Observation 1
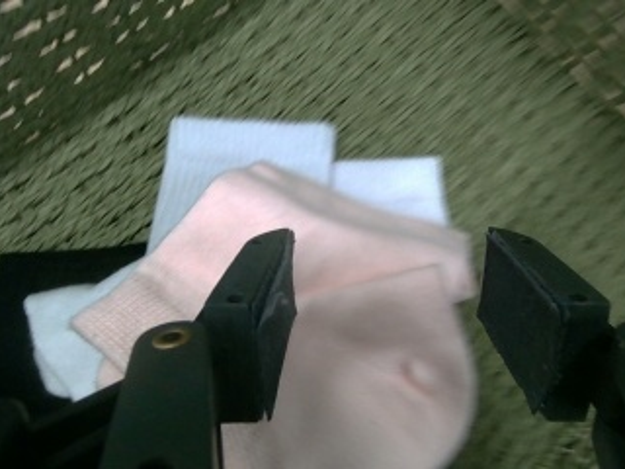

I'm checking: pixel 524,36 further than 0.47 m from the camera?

no

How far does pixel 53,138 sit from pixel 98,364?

0.105 m

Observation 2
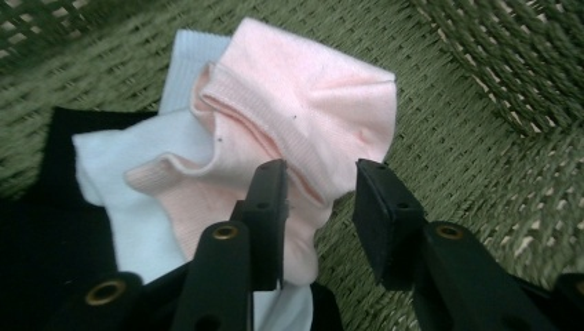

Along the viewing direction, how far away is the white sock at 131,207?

0.147 m

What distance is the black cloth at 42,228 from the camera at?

0.133 m

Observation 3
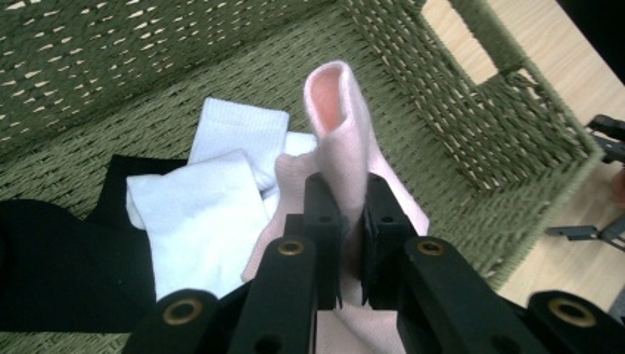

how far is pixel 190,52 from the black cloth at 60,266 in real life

0.182 m

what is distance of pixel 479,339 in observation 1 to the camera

0.181 m

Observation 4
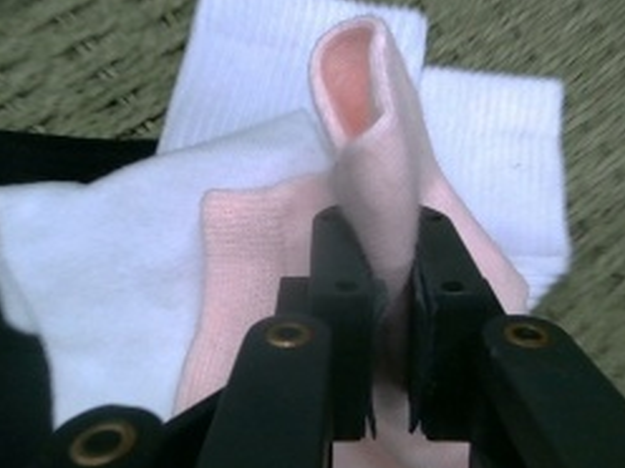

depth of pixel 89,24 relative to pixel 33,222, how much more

0.035 m

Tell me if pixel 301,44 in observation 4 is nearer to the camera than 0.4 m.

yes

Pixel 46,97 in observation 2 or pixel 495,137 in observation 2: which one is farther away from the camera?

pixel 495,137 in observation 2

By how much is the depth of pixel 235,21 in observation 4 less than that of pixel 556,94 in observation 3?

0.055 m

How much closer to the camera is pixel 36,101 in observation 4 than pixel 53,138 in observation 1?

0.028 m

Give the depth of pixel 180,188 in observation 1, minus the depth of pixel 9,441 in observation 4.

0.055 m

